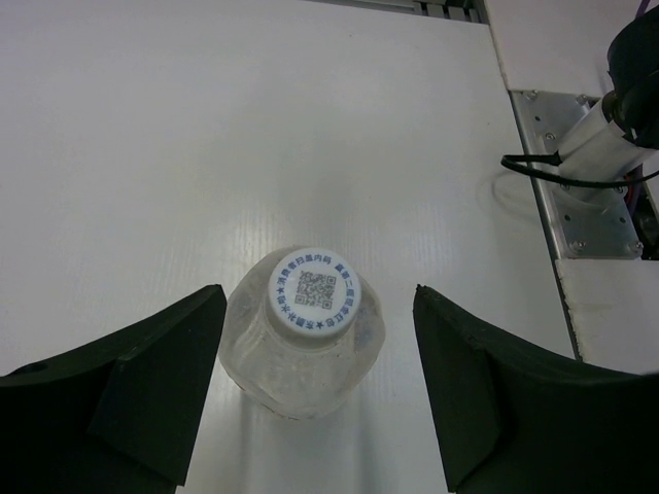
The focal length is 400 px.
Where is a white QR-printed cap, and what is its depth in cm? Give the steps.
Position in the image: (314, 288)
Edge pixels: (282, 260), (348, 326)
Size in pixels = √((348 − 282)² + (326 − 260)²) = 93 px
Real size ≈ 2.8 cm
Distance = focal length × real size / size in pixels = 400 × 2.8 / 93 = 12.0 cm
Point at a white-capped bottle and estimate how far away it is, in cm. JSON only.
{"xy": [303, 333], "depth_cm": 11.7}
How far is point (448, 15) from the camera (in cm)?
51.4
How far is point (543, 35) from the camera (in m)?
0.504
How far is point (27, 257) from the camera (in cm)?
30.1
